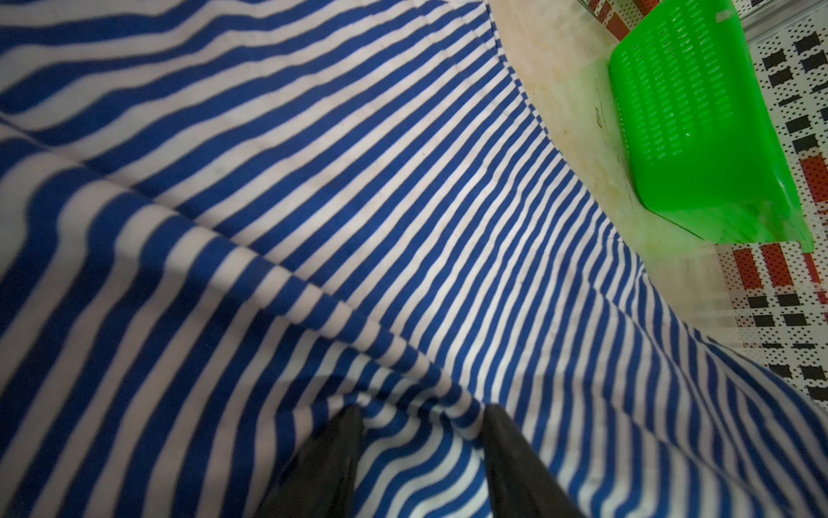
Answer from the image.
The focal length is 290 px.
> If I flick the green basket seen at (711,175) sideways toward whichever left-or-right border of the image is closest, does it go left or right?
right
> Left or right: which direction should I push the green basket seen at (711,175) to close its gap with the photo's centre line?
left
